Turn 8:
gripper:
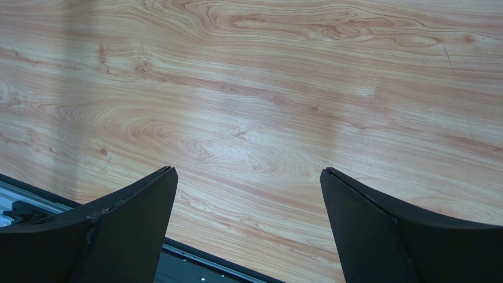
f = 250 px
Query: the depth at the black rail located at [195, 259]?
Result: The depth is 16.6 in.
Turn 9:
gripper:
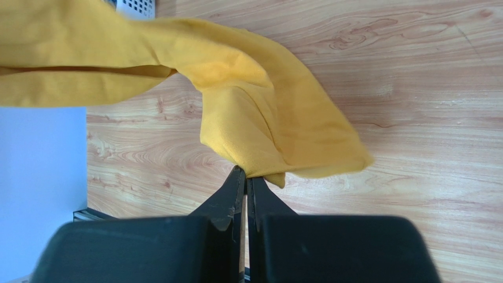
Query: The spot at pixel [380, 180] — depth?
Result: Roughly 12.7 in.
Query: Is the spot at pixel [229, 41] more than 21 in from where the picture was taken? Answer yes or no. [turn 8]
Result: no
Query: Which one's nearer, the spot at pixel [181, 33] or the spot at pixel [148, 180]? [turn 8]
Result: The spot at pixel [148, 180] is nearer the lens.
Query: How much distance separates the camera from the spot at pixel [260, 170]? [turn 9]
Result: About 5.2 in.
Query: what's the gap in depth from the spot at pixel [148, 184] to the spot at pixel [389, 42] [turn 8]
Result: Depth difference is 7.6 in.
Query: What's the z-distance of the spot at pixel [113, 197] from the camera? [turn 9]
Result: It's about 25.8 in away.
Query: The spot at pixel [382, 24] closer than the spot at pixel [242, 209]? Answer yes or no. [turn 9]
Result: no
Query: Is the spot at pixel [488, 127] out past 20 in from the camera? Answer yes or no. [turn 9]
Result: no
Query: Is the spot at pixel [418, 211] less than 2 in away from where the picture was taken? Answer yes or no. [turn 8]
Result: no
